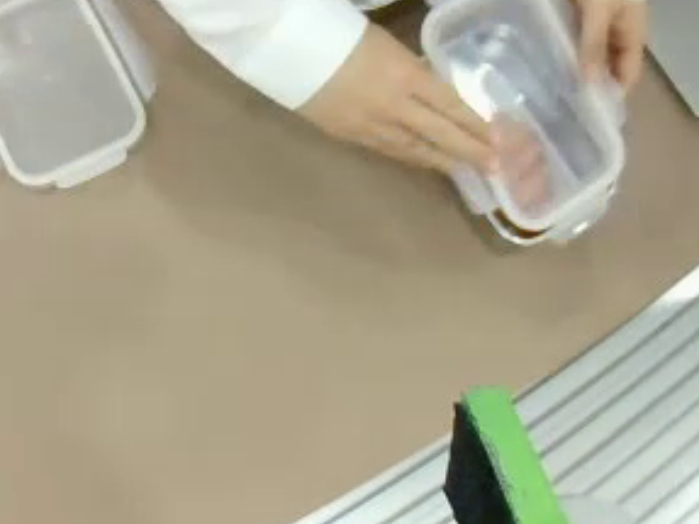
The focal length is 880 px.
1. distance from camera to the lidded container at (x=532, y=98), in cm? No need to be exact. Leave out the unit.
79
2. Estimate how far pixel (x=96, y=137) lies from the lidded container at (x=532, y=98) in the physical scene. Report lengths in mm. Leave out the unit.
391
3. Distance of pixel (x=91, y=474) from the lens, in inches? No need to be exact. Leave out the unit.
26
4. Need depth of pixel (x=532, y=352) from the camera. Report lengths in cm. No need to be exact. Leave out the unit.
74
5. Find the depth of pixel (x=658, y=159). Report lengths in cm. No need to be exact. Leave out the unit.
81
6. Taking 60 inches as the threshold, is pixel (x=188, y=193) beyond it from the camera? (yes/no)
No
